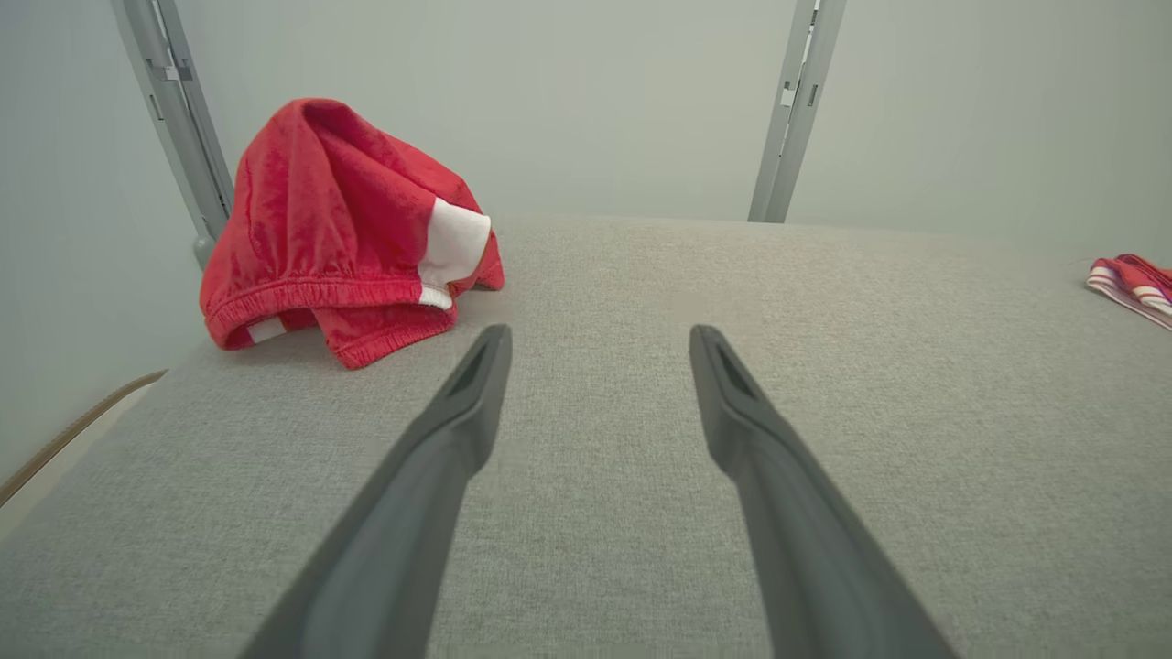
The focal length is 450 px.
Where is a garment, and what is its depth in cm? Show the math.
Pixel: (355, 245)
Edges: (331, 350), (398, 140)
Size in the image = sqrt((398 - 331)**2 + (350 - 140)**2) = 220 px
Actual size ~ 13.5 cm
Distance = focal length * actual size / size in the image = 450 * 13.5 / 220 = 27.6 cm
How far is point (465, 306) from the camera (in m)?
0.34
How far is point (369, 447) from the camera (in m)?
0.24
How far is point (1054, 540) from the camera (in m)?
0.21
